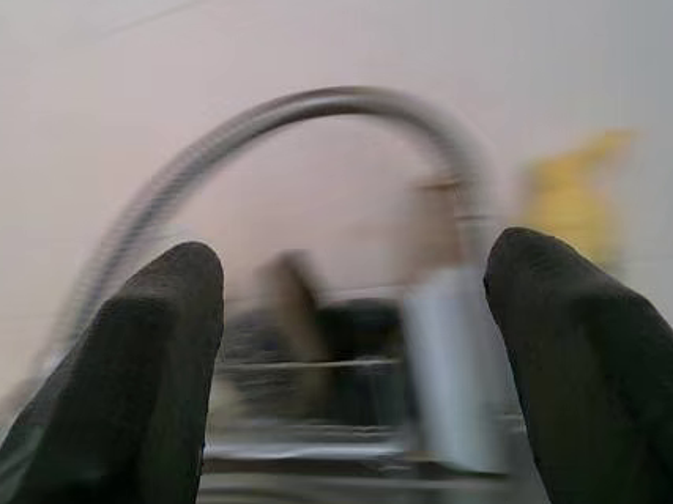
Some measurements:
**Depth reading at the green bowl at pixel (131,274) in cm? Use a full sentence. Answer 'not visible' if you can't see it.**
not visible

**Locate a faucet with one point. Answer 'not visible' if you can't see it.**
(319,114)

